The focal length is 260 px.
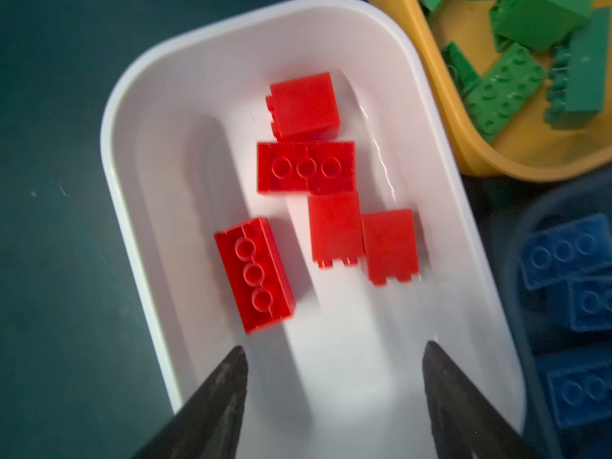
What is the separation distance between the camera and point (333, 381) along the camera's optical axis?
192 mm

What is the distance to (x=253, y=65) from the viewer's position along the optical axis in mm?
138

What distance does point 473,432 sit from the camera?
0.062m

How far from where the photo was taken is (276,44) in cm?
13.0

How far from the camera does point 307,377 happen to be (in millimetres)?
193

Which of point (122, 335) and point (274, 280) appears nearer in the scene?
point (274, 280)

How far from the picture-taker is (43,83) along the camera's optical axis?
202mm

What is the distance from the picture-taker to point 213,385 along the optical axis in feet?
0.257

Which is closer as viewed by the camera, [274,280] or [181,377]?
[181,377]

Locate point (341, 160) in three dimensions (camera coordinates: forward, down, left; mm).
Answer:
(160, -42, -24)

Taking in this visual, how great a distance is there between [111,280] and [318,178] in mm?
164

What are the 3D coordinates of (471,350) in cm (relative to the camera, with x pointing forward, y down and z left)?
(14.9, 6.7, -9.9)

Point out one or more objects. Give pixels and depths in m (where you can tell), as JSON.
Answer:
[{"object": "white container", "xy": [127, 166], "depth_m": 0.130}, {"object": "yellow-orange container", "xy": [517, 159]}]

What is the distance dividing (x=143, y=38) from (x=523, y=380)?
12.50 inches

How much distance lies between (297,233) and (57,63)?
0.697ft

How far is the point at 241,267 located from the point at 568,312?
214 millimetres

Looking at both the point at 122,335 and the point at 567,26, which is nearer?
the point at 567,26

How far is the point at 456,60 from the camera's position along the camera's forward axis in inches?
6.30
